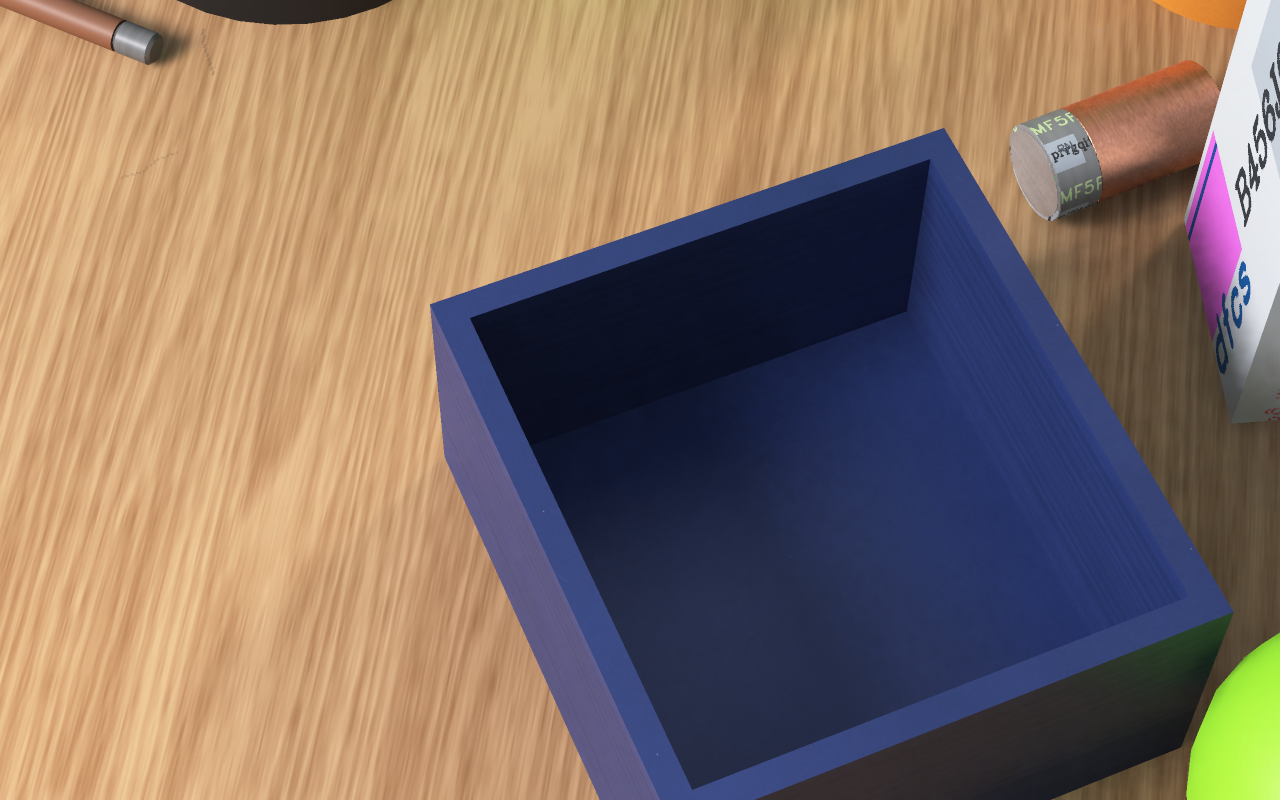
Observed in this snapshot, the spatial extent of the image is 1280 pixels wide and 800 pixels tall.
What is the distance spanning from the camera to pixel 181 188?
748 mm

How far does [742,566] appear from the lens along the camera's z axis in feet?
2.257

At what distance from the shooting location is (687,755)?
2.171 ft

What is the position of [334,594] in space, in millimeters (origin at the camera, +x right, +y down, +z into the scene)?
(-72, 46, 686)

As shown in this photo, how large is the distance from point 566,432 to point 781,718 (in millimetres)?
92

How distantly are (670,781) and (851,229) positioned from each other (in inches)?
6.18

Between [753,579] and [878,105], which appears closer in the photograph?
[753,579]

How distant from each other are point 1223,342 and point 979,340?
2.79 inches

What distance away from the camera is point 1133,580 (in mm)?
640

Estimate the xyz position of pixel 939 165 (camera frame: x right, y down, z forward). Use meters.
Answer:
(0.069, -0.054, 0.672)

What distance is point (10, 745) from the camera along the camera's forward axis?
66.5 cm

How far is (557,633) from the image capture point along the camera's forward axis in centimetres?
63.7

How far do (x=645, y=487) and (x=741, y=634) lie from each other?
4.5cm

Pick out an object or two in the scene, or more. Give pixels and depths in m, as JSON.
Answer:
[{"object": "battery", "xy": [1114, 140], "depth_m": 0.729}]

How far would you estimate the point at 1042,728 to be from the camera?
24.44 inches

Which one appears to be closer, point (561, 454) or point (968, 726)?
point (968, 726)

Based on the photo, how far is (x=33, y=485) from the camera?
27.62 inches

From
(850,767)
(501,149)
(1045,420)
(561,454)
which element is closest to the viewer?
(850,767)
